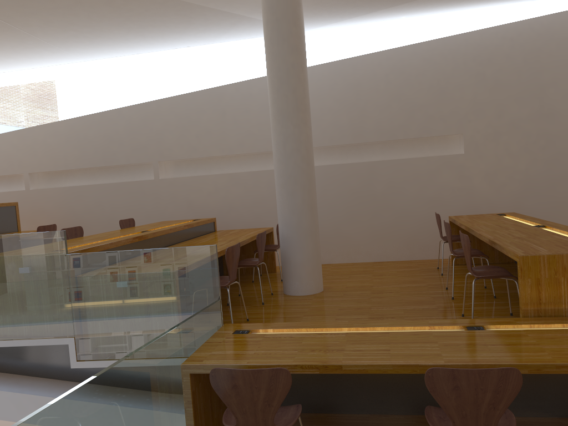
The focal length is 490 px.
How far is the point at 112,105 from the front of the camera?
24.6 ft

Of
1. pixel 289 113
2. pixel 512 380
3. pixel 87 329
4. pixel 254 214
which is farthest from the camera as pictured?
pixel 254 214

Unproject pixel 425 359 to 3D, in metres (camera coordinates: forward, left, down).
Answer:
(2.43, -0.70, 0.72)

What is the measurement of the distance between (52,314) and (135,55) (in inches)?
193

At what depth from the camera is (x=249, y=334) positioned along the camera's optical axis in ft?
10.1

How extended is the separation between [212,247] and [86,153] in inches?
197

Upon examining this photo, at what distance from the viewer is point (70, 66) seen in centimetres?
760

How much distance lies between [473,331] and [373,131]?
4.26 m

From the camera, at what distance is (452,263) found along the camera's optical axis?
6.09 m

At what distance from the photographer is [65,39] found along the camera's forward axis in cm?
655

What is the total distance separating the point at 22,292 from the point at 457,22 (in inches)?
235

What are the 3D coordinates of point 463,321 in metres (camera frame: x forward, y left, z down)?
(3.00, -1.10, 0.66)

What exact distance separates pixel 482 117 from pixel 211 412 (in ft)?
17.1

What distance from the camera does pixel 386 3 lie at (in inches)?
231

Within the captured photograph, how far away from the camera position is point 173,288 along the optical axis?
3.40 meters

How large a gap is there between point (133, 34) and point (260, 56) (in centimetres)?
174

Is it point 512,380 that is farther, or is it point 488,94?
point 488,94

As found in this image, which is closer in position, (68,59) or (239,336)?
(239,336)

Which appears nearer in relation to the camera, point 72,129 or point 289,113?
point 289,113

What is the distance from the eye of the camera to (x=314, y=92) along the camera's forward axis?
22.3 ft

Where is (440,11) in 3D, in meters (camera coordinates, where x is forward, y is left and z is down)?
(6.36, -2.02, -2.61)

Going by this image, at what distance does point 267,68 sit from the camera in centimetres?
509

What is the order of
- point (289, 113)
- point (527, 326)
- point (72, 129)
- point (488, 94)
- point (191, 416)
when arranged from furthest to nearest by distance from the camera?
1. point (72, 129)
2. point (488, 94)
3. point (289, 113)
4. point (527, 326)
5. point (191, 416)
